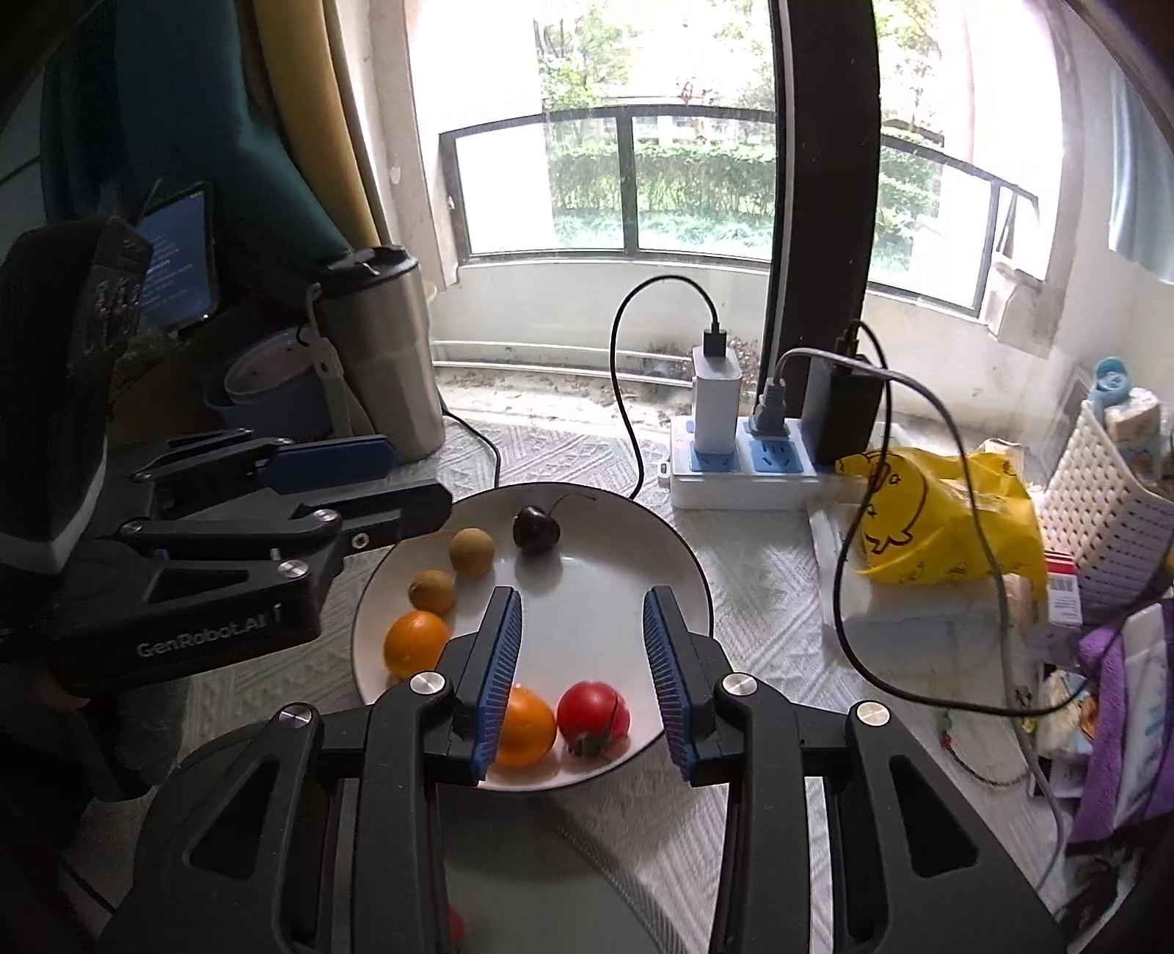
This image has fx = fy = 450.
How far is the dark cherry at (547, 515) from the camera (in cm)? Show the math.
True span ≈ 4.3 cm
Opposite edges: (520, 549), (566, 493)
Span in the image = √((566 - 520)² + (549 - 493)²) = 72 px
Distance = focal length × true span / span in the image = 450 × 4.3 / 72 = 26.9 cm
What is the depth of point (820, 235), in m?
0.254
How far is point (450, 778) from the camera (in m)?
0.064
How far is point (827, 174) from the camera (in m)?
0.223
